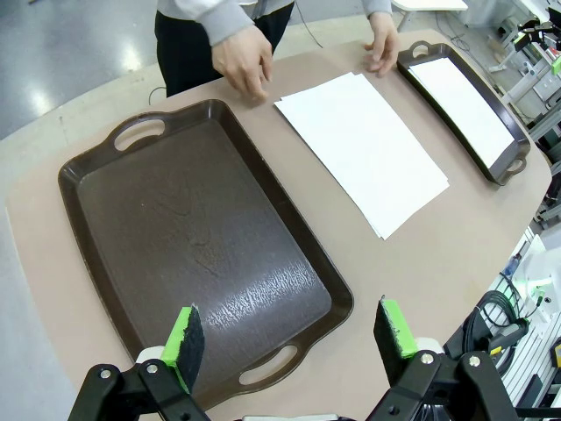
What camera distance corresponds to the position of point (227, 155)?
472 mm

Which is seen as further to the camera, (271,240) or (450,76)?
(450,76)

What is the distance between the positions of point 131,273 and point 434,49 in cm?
87.3

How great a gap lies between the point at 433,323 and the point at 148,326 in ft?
1.388

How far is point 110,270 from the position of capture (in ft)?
1.239

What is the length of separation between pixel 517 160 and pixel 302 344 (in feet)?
2.276

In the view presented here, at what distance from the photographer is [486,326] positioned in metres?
0.598

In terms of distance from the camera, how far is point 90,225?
0.391m

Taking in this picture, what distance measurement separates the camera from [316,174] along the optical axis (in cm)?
49.9

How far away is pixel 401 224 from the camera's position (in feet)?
1.642

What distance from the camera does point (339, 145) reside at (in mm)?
531

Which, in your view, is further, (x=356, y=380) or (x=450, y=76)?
(x=450, y=76)

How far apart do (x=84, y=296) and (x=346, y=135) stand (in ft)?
1.608

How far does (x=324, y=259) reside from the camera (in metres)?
0.423

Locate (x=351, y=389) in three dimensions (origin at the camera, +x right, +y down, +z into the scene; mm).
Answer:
(102, 245, 388)

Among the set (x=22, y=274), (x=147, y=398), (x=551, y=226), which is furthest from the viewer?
(x=551, y=226)

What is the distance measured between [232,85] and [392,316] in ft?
1.491

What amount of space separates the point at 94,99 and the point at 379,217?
161.9 cm

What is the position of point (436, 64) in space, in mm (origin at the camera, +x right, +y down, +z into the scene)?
(417, -394, 701)

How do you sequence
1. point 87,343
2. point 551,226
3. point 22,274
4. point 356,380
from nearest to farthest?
point 87,343 → point 356,380 → point 22,274 → point 551,226

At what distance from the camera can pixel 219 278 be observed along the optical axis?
405mm

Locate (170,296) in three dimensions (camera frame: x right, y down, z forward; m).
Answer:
(-0.139, 0.107, 0.383)

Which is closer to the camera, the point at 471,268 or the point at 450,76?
the point at 471,268
